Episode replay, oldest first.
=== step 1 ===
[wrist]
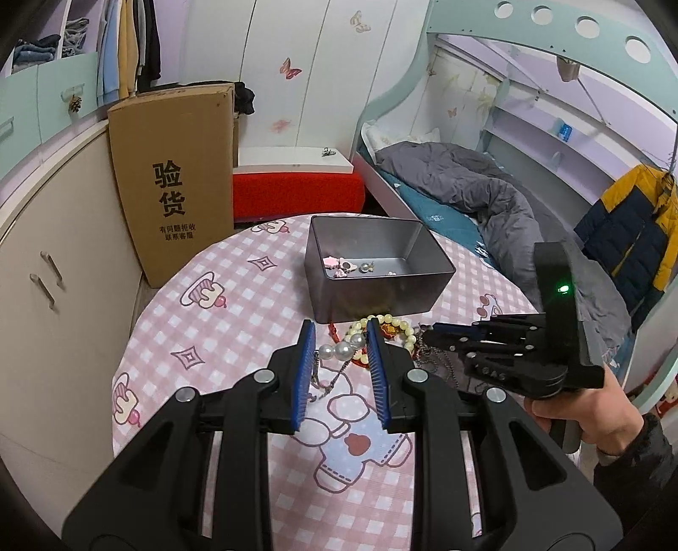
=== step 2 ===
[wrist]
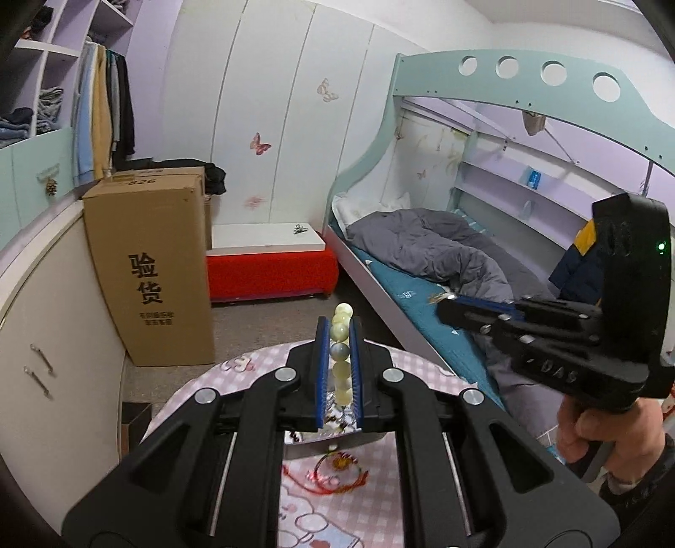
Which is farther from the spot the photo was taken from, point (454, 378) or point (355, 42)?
point (355, 42)
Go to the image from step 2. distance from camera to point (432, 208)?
~208.6 cm
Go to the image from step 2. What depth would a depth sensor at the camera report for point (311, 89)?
~125.9 cm
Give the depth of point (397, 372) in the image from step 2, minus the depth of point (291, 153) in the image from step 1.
-132.1 cm
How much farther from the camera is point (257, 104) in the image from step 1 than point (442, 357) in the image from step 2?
38.7 cm
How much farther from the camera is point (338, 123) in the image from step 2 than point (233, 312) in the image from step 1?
118.8 cm
